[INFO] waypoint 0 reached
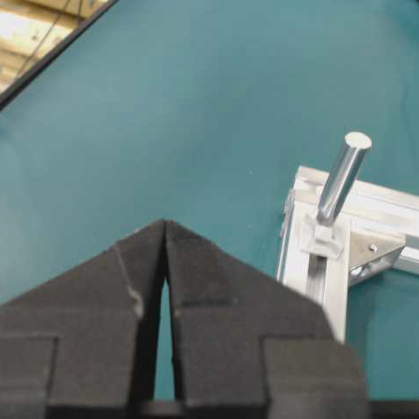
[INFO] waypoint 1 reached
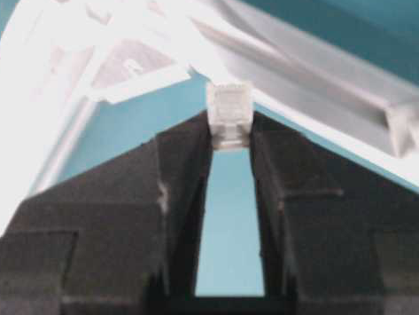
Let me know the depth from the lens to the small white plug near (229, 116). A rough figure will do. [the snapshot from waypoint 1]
The camera is 15 cm from the small white plug near (229, 116).
